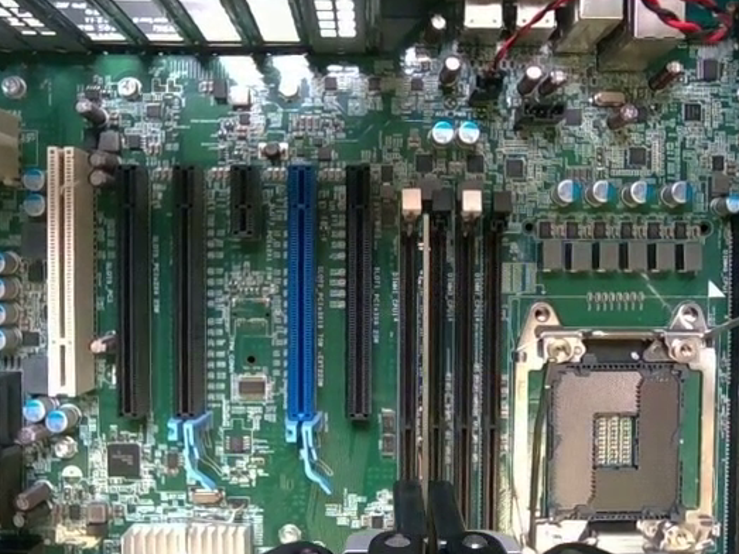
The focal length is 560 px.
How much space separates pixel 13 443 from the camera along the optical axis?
19.7cm

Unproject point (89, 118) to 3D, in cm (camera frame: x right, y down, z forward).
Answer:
(-9.9, -5.6, 19.9)

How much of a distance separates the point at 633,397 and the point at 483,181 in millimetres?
98

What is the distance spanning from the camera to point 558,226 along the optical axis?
20.6 centimetres

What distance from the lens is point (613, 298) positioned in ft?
0.67

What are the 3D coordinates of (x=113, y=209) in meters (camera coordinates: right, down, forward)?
(-0.094, -0.025, 0.205)

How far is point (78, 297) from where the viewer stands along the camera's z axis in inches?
7.66

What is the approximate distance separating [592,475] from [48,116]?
0.790ft

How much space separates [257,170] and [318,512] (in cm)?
12.8

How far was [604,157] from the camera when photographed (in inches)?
8.10

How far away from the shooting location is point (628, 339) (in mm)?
204

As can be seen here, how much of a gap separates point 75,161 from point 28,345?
0.230 feet

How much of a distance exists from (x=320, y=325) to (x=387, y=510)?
2.89 inches

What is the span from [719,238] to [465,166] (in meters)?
0.10

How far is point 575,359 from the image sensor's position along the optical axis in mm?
203

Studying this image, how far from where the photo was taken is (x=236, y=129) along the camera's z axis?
0.21 metres

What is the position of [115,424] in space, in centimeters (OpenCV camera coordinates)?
(-9.4, 5.5, 20.5)

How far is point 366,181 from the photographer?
0.20 metres
